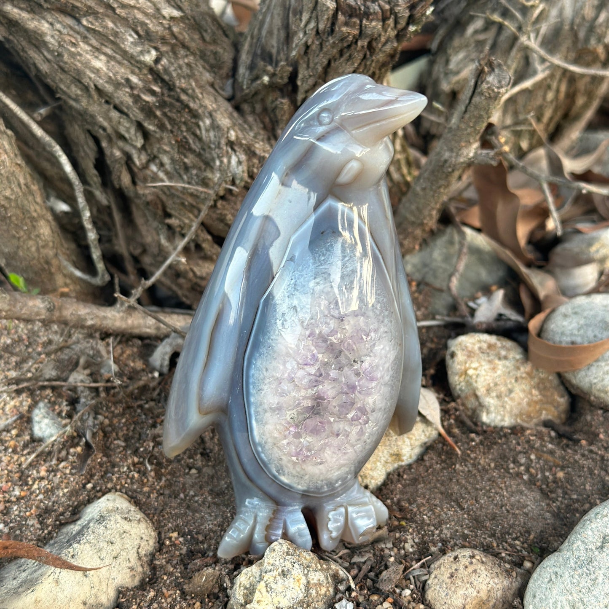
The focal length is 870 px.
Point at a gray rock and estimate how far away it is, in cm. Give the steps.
Location: (502, 383)
Opposite edges: (446, 351), (566, 417)
Span in the image = √((566 - 446)² + (417 - 351)²) = 137 px
Physical span ≈ 5.5 cm
Depth = focal length × physical span / span in the image = 870 × 5.5 / 137 = 34.9 cm
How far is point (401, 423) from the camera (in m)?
0.311
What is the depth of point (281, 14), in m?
0.328
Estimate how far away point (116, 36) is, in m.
0.316
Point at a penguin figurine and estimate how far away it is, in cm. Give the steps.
Location: (306, 326)
Opposite edges: (262, 553), (346, 78)
Span in the image = √((346 - 262)² + (553 - 78)²) = 482 px
Physical span ≈ 15.4 cm
Depth = focal length × physical span / span in the image = 870 × 15.4 / 482 = 27.8 cm
